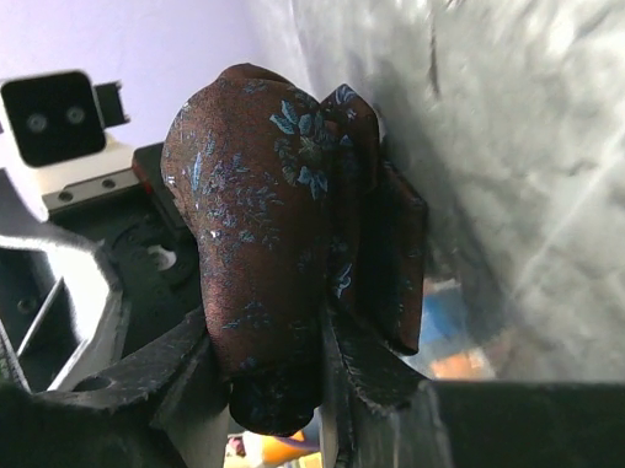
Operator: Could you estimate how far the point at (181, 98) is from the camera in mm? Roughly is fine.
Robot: 630 mm, roughly.
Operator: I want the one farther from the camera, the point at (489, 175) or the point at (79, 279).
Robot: The point at (79, 279) is further away.
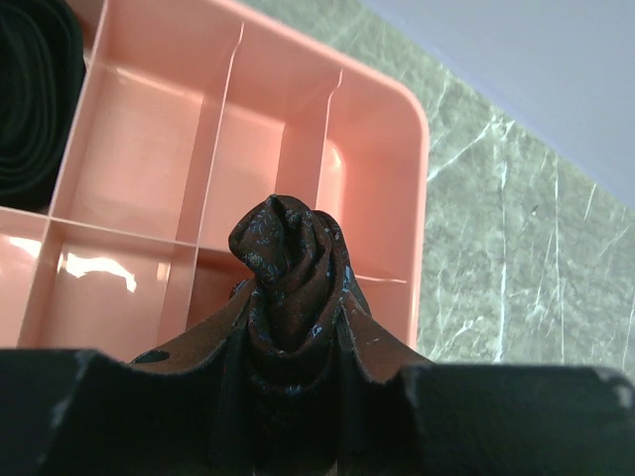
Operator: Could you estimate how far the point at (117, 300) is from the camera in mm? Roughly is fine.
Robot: 221 mm, roughly.
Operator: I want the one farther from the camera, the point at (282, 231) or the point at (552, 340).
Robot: The point at (552, 340) is further away.
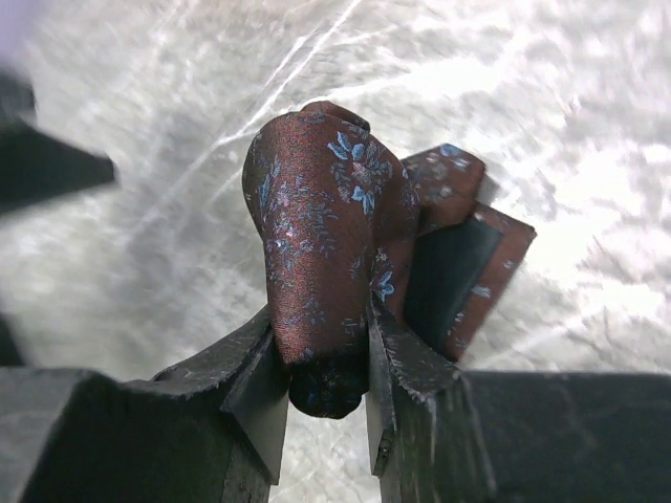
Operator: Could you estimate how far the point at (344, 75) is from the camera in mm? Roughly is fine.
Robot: 209 mm, roughly.
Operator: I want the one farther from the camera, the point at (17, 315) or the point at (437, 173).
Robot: The point at (17, 315) is further away.
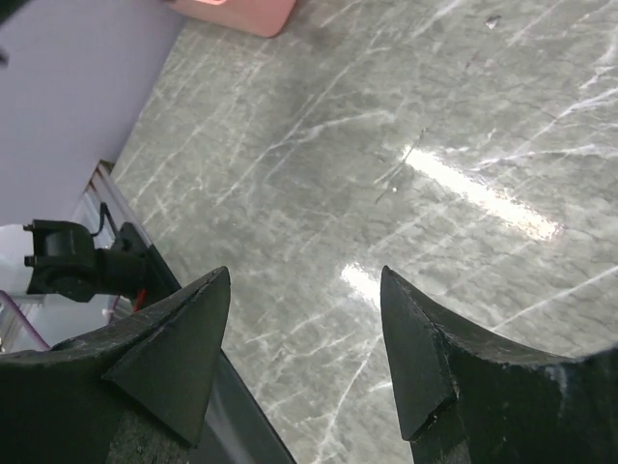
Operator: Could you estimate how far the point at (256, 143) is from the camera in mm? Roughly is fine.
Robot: 464 mm, roughly.
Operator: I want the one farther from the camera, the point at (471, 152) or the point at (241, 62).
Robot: The point at (241, 62) is further away.
